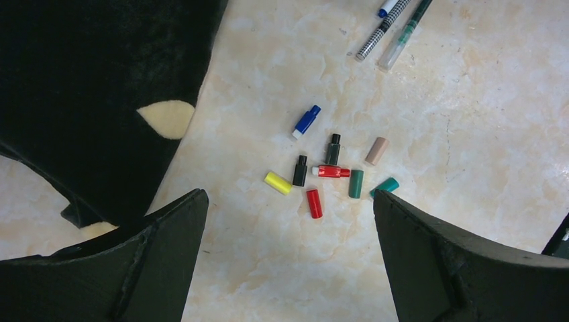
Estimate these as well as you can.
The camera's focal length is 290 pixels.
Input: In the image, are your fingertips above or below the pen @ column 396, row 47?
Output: Below
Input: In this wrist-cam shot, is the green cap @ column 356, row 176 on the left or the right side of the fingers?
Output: Right
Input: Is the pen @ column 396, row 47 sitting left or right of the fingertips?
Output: Right
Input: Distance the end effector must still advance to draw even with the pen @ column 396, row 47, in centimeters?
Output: Approx. 20.9 centimeters
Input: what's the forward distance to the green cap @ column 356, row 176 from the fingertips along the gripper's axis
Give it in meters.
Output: Approx. 0.107 meters
